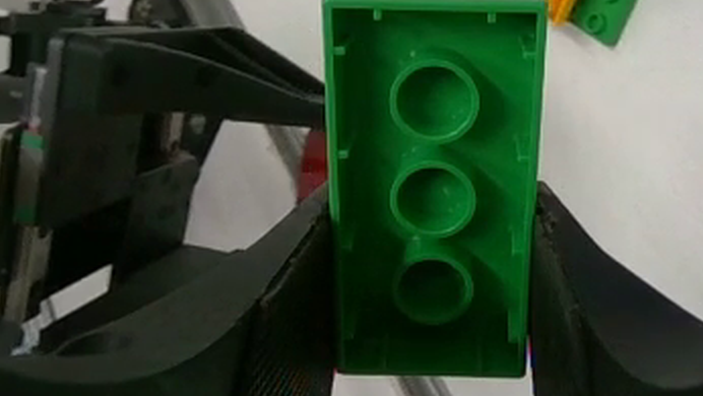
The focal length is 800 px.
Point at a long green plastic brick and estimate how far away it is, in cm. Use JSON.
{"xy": [431, 151], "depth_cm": 12.4}
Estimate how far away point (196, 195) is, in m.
0.675
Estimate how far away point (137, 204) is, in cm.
28.7
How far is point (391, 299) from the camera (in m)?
0.131
